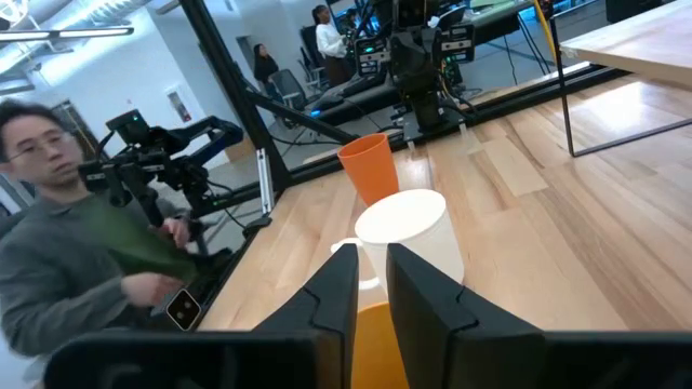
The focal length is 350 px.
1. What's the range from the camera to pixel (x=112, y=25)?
4255 millimetres.
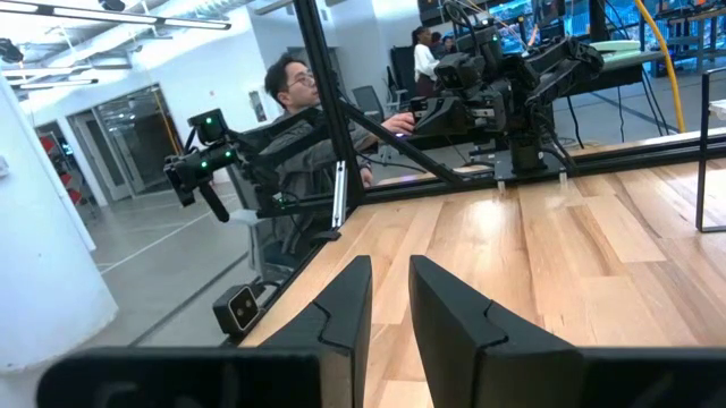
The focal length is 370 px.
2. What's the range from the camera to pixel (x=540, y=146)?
693 millimetres.
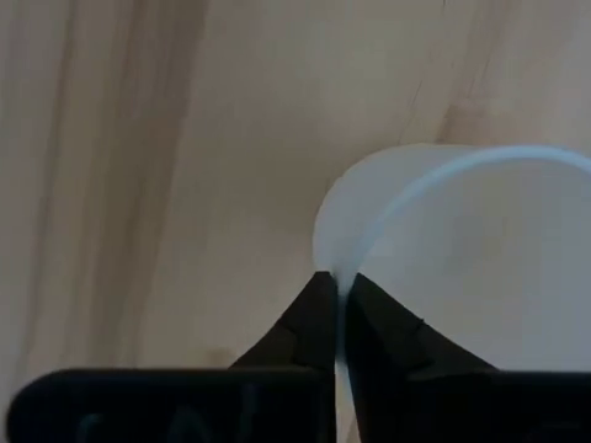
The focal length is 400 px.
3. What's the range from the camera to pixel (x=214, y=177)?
171 millimetres.
